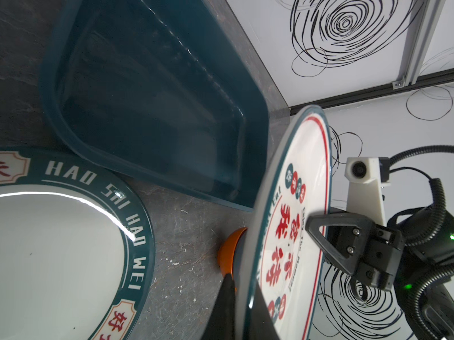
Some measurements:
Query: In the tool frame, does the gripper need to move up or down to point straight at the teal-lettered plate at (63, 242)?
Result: The gripper should go down.
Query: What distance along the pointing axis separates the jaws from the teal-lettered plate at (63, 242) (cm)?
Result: 6.6 centimeters more.
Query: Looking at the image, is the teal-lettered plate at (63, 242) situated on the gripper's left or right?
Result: Left.
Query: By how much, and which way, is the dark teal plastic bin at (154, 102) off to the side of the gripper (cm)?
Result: Best guess: 11.6 centimeters left.
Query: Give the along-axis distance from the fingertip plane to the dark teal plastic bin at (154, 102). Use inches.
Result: Something like 8.5 inches.
